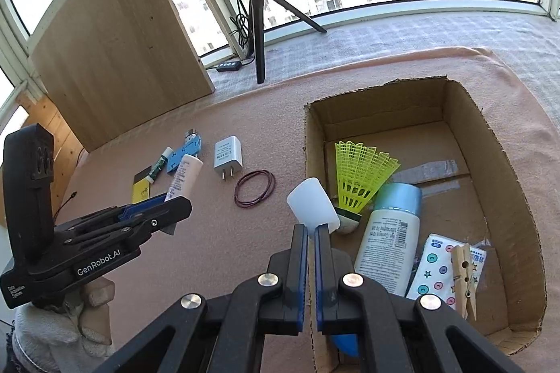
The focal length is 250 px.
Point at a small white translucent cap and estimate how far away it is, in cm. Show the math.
Location: (312, 203)
Endpoints: (296, 218), (329, 199)
Size in the image = sqrt((329 - 296)^2 + (218 - 199)^2) = 38 px
True size: about 1.9 cm
Distance from the camera = focal length * true size / size in the image = 250 * 1.9 / 38 = 12.5 cm
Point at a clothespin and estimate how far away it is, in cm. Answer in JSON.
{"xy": [464, 280], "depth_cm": 14.1}
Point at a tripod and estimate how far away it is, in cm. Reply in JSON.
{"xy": [259, 21], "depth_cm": 38.0}
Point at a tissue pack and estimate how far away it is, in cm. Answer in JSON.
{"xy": [438, 266], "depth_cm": 15.9}
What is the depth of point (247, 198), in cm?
29.4
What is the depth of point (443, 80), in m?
0.229
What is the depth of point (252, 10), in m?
0.375
